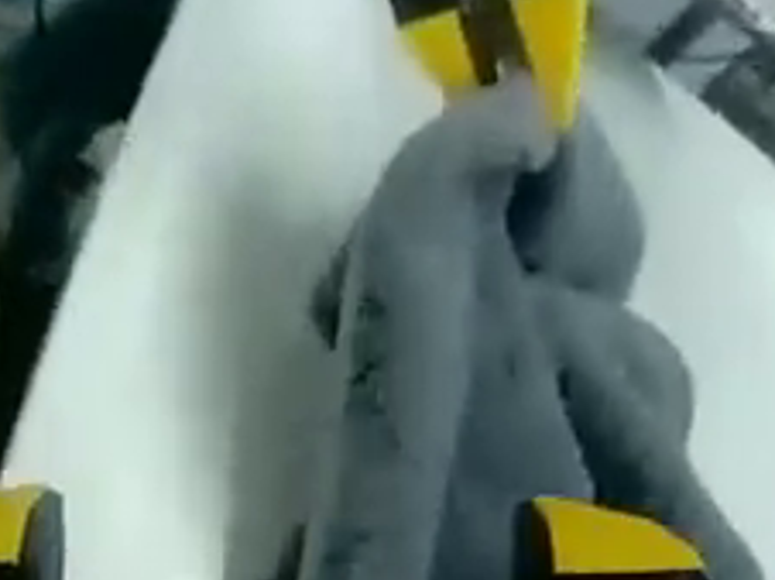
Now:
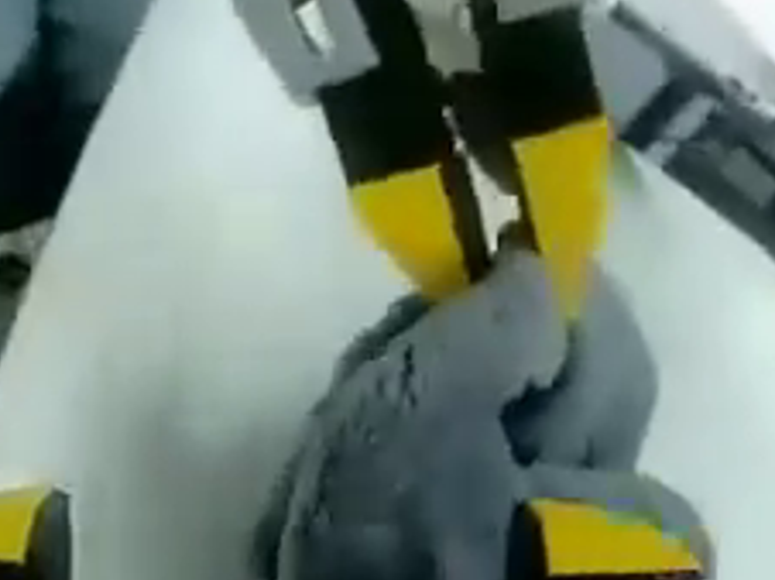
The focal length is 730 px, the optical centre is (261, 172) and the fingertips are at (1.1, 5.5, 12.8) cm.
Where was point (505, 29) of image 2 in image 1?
out of view
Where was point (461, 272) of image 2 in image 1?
[473, 80]
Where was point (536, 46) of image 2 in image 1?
out of view
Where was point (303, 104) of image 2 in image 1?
out of view
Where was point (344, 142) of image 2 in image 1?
out of view
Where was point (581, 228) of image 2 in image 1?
[564, 56]
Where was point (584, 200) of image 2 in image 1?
[565, 35]
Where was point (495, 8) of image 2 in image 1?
out of view
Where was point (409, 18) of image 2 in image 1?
out of view
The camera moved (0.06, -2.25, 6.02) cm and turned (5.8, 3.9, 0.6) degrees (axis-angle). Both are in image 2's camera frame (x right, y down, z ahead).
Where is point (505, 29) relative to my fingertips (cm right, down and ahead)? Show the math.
Same point in image 1: out of view, so can't triangulate
Estimated depth ≈ 14.2 cm
Right of the camera ≈ 5.0 cm
Down from the camera ≈ -3.0 cm
Offset = (right, down, depth) - fingertips = (5.0, -3.0, 14.2) - (1.1, 5.5, 12.8) = (3.9, -8.5, 1.4) cm
Between the fingers? no
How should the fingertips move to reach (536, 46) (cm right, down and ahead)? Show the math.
Same point in image 1: out of view, so can't triangulate
Estimated depth ≈ 14.0 cm
Right of the camera ≈ 5.6 cm
Down from the camera ≈ -2.6 cm
Offset = (right, down, depth) - fingertips = (5.6, -2.6, 14.0) - (1.1, 5.5, 12.8) = (4.5, -8.1, 1.2) cm
Between the fingers? no
